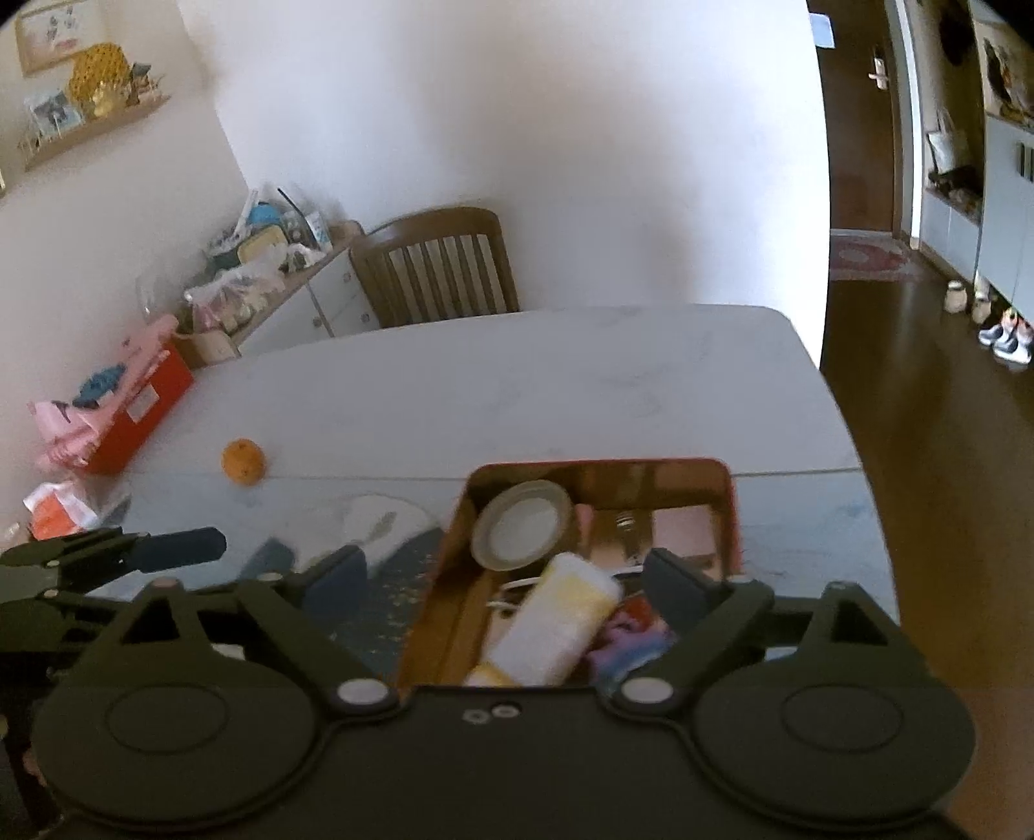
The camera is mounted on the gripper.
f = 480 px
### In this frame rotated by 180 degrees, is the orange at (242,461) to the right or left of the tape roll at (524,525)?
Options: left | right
right

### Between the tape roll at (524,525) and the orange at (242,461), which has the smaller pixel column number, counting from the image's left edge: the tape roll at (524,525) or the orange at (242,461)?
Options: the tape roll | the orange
the orange

